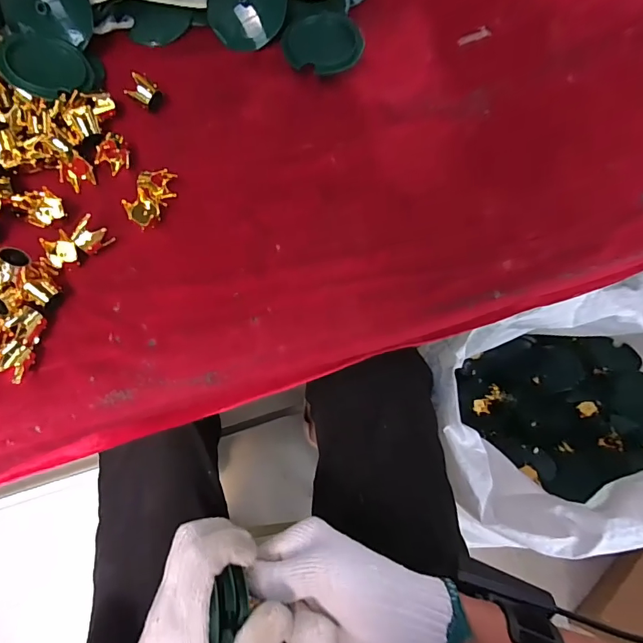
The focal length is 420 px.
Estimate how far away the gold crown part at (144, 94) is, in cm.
38.2
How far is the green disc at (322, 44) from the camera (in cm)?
39.5
